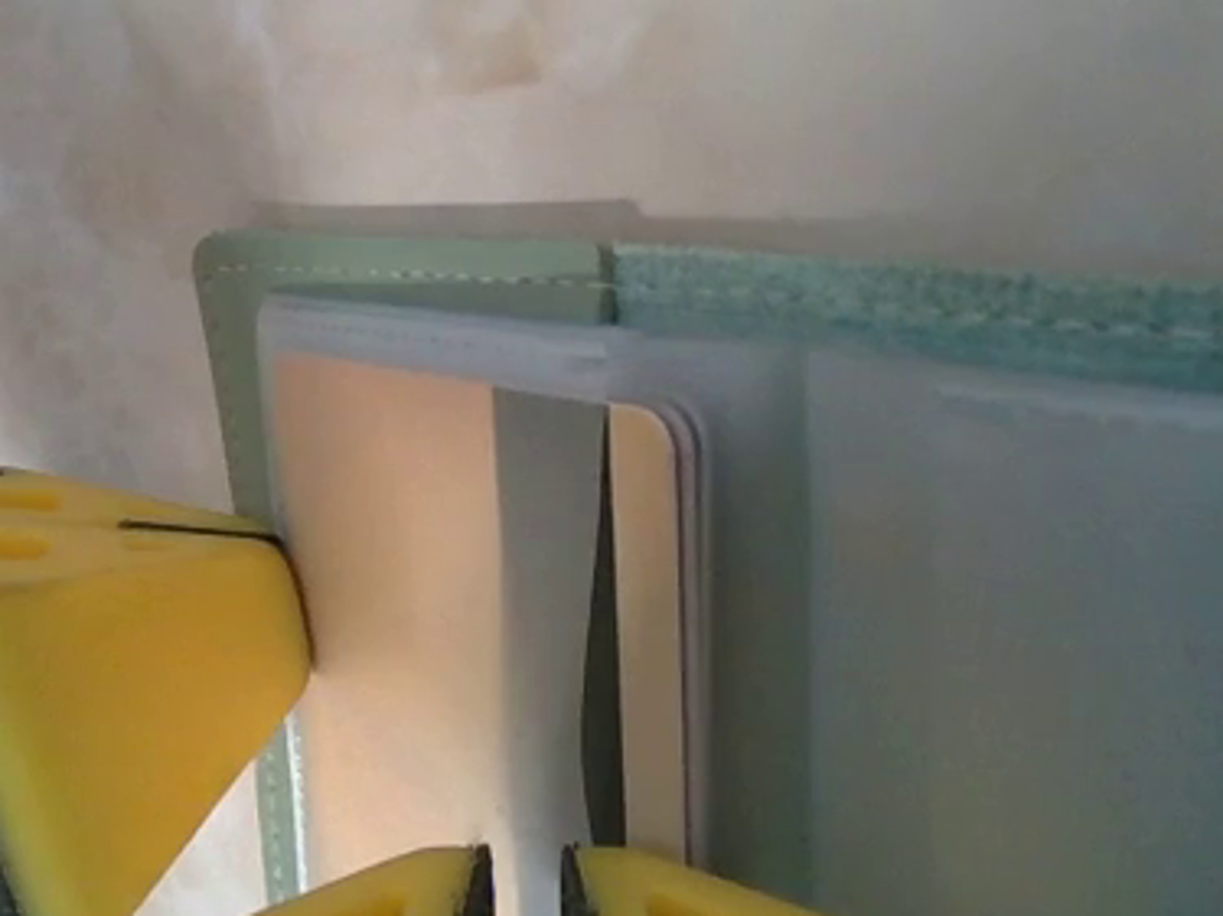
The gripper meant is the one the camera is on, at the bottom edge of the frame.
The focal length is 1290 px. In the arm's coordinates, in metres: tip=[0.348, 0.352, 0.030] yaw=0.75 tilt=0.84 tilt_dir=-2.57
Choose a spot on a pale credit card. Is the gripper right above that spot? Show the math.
Pale credit card: at (425, 607)
Going straight down, the gripper lands at: (609, 860)
Offset right in the image ~ -0.024 m
Offset up in the image ~ 0.013 m
Image right, in the arm's axes = (cos(yaw), sin(yaw)) = (cos(0.75), sin(0.75)) = (0.732, 0.682)
Image up, in the arm's axes = (-sin(yaw), cos(yaw)) = (-0.682, 0.732)
Move = offset right * image right + offset up * image up = -0.024 * (0.732, 0.682) + 0.013 * (-0.682, 0.732) = (-0.026, -0.007) m
New position = tip + move = (0.348, 0.352) + (-0.026, -0.007) = (0.322, 0.345) m
Length of the move = sqrt((-0.026)**2 + (-0.007)**2) = 0.027 m
Lined up (within 0.02 m)? 0.027 >= 0.02, so no
